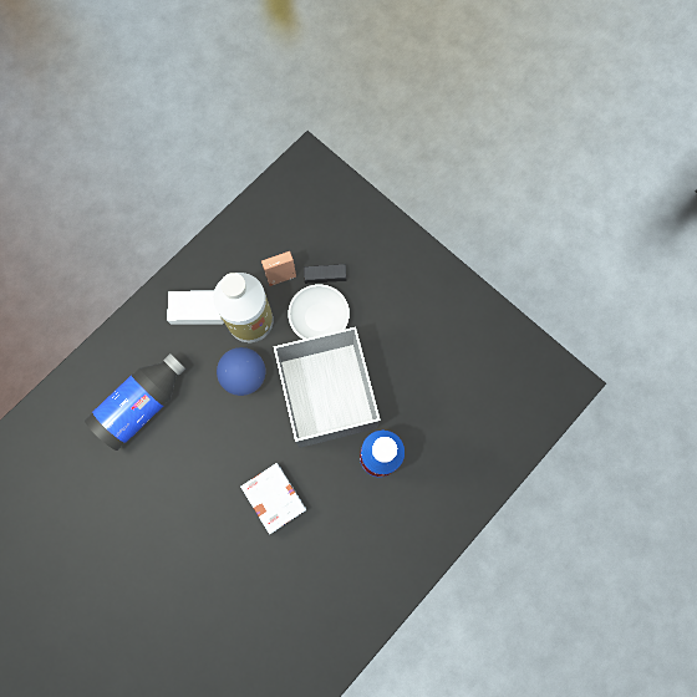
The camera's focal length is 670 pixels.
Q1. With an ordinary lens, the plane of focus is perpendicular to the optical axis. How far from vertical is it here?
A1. 76 deg

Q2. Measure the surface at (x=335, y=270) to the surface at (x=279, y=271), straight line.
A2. 8 cm

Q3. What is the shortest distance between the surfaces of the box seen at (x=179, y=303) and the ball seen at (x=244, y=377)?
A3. 5 cm

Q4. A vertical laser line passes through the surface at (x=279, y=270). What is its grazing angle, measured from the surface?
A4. 1 deg

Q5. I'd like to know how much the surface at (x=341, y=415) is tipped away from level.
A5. 0 deg

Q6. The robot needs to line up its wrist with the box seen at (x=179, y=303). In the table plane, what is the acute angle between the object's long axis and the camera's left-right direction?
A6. 1 deg

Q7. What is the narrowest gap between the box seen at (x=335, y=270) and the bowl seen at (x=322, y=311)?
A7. 1 cm

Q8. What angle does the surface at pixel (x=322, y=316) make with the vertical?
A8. 90 deg

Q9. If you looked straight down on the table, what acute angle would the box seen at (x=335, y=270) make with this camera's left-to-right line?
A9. 4 deg

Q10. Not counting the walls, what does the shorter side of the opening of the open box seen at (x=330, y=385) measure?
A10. 11 cm

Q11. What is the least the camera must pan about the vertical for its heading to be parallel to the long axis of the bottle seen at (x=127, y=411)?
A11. 41 deg

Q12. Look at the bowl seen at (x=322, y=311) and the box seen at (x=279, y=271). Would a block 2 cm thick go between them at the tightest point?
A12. yep

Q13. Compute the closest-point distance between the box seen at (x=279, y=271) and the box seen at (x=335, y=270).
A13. 1 cm

